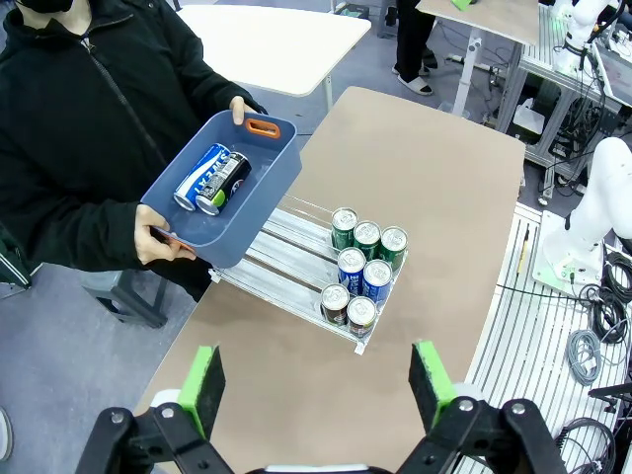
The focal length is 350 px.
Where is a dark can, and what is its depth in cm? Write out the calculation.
Location: (211, 199)
Opposite edges: (203, 211), (244, 157)
Apparent size = sqrt((244 - 203)^2 + (211 - 157)^2) = 68 px
Real size: about 12.2 cm
Depth = focal length * real size / apparent size = 350 * 12.2 / 68 = 62.8 cm
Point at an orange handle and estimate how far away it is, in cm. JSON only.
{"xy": [260, 127], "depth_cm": 66.1}
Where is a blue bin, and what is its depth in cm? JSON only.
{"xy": [220, 239], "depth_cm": 51.8}
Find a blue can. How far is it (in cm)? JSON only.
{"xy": [215, 157], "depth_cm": 62.9}
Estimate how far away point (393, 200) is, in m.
0.861
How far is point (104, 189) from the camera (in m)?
0.581
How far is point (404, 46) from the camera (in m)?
2.101
